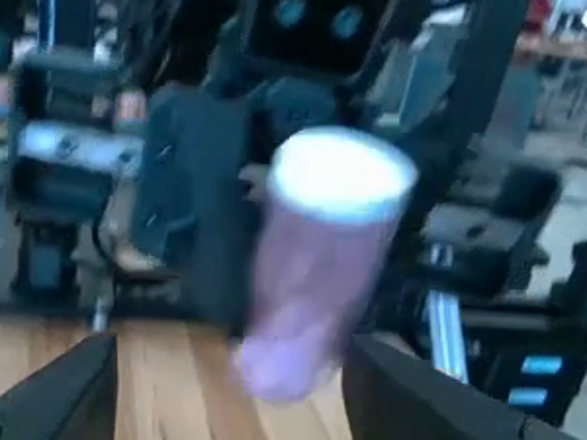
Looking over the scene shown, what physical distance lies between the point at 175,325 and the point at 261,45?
0.42 meters

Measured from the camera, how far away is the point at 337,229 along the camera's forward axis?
0.14 m

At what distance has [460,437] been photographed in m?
0.07

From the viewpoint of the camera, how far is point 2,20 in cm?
145.4

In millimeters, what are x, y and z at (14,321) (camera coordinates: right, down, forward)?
(-248, 90, 529)

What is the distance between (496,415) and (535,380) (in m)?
0.70

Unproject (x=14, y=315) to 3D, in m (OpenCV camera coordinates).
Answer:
(-0.251, 0.086, 0.536)

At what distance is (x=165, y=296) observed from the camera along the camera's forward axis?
23.57 inches

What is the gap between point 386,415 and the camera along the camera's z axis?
0.298 feet

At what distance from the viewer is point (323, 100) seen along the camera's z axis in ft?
0.72

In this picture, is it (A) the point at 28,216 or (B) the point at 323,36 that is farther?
(A) the point at 28,216

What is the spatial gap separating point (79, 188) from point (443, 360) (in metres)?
0.36

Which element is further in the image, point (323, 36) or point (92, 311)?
point (92, 311)

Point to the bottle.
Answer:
[317,261]

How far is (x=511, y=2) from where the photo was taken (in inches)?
21.72

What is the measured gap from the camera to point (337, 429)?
50.2 cm

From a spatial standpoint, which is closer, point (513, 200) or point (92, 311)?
point (513, 200)

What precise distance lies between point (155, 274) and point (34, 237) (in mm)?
128
